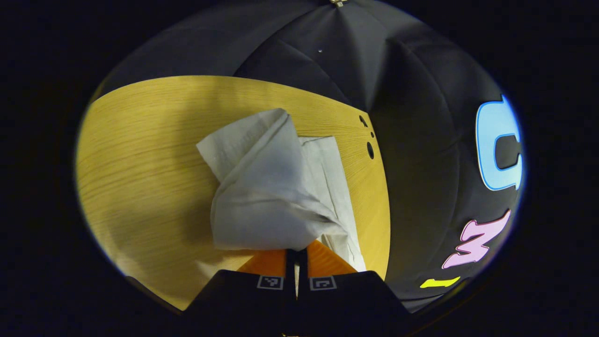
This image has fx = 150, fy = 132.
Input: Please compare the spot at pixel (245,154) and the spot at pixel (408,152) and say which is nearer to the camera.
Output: The spot at pixel (245,154).
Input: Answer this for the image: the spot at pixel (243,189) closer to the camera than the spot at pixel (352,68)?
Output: Yes.
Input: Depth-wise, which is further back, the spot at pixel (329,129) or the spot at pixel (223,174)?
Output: The spot at pixel (329,129).
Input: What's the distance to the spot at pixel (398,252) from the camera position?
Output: 44.0 cm.
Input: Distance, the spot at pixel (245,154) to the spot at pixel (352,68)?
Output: 47.6 cm.
